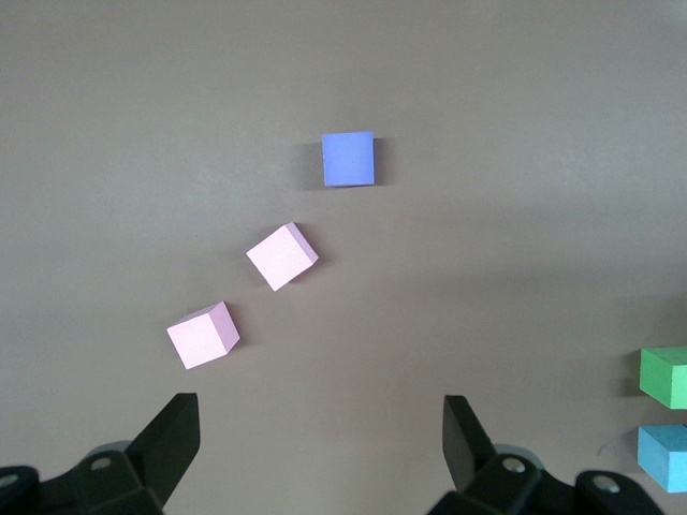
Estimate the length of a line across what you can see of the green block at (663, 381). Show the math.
Actual span ≈ 7.3 cm
Endpoints: (663, 348), (663, 403)
Apparent span = 403 − 348 = 55 px
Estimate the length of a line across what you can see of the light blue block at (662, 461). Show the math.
Actual span ≈ 7.7 cm
Endpoints: (662, 425), (662, 485)
Apparent span = 485 − 425 = 60 px
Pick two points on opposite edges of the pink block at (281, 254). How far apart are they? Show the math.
Actual span ≈ 5.9 cm
Endpoints: (268, 236), (297, 275)
Apparent span = √((297 − 268)² + (275 − 236)²) = 49 px
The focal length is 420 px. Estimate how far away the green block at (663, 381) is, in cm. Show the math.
Depth = focal length × actual span / apparent span = 420 × 7.3 / 55 = 55.7 cm
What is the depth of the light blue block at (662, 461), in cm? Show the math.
Depth = focal length × actual span / apparent span = 420 × 7.7 / 60 = 53.9 cm
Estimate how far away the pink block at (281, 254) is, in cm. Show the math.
Depth = focal length × actual span / apparent span = 420 × 5.9 / 49 = 50.6 cm
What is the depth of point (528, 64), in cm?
52.1
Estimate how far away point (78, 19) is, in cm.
53.7
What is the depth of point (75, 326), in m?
0.604
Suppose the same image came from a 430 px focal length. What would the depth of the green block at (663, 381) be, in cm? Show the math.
Depth = focal length × actual span / apparent span = 430 × 7.3 / 55 = 57.1 cm
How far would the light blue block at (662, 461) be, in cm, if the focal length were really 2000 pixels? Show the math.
Depth = focal length × actual span / apparent span = 2000 × 7.7 / 60 = 256.7 cm
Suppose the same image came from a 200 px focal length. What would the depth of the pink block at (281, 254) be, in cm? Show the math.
Depth = focal length × actual span / apparent span = 200 × 5.9 / 49 = 24.1 cm
